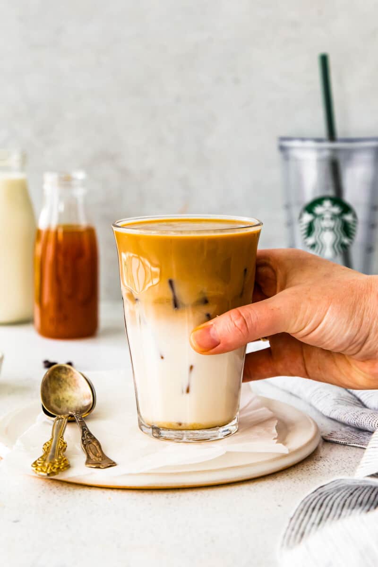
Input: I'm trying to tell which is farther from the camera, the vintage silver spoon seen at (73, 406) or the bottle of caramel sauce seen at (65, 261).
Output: The bottle of caramel sauce
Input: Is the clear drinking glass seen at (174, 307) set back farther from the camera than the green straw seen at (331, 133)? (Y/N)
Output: N
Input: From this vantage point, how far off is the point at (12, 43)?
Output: 92.8 cm
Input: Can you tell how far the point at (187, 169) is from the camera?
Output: 92.0 cm
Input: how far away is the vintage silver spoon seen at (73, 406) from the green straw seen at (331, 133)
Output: 39.5 cm
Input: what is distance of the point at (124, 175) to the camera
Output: 92.9 cm
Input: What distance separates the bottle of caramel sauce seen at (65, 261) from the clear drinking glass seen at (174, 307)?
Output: 28.0 cm
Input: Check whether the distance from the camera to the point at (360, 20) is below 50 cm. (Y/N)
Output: N
